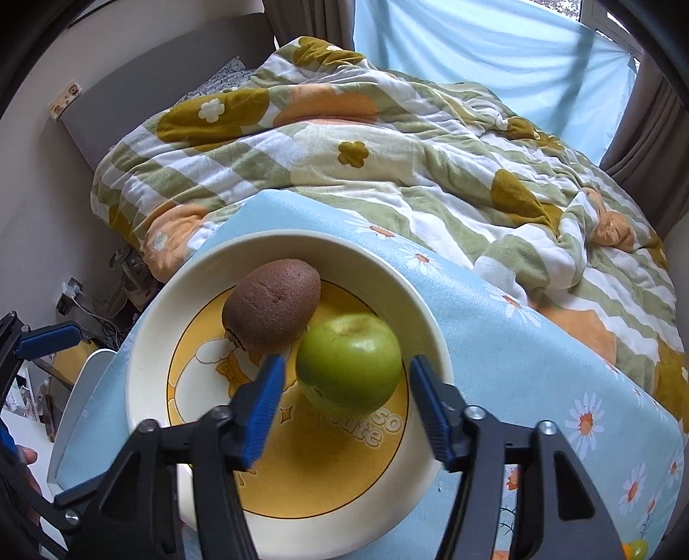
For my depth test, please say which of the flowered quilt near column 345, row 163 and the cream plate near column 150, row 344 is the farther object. the flowered quilt
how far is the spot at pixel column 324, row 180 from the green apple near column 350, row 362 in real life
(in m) about 0.478 m
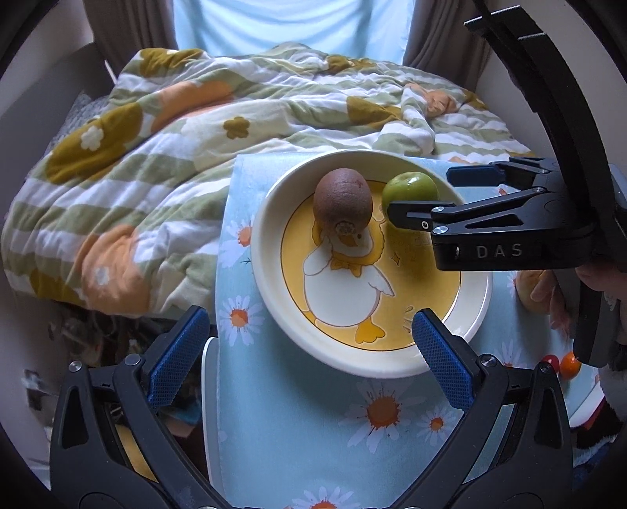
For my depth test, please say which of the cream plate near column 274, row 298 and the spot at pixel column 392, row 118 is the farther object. the spot at pixel column 392, row 118
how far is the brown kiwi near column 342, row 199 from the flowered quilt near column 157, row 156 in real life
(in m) about 0.500 m
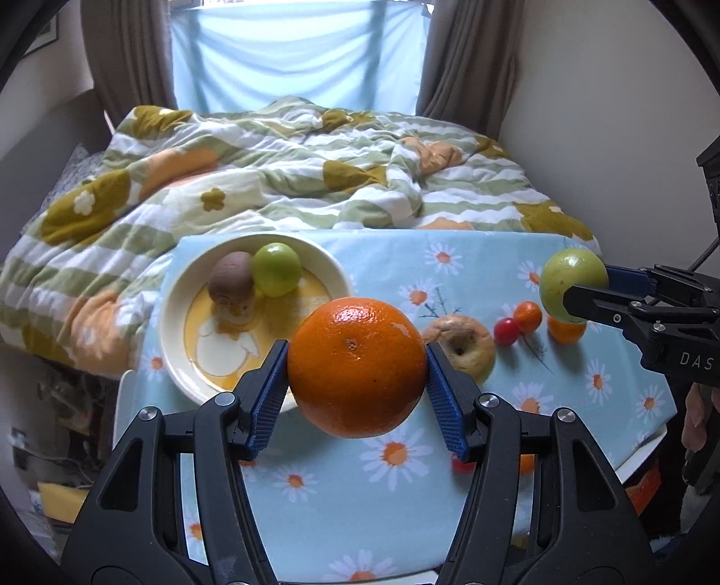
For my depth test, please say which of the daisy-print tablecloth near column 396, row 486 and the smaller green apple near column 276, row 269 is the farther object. the smaller green apple
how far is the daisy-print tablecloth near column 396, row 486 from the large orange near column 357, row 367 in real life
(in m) about 0.180 m
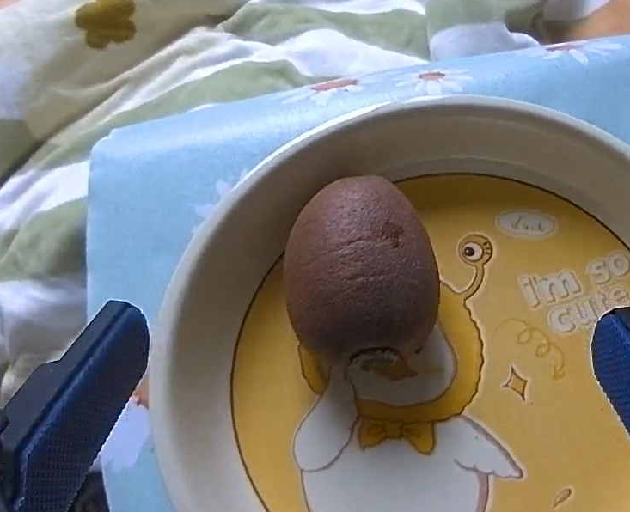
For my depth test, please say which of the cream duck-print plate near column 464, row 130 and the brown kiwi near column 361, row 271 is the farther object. the cream duck-print plate
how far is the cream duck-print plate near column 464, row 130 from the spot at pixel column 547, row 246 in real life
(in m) about 0.055 m
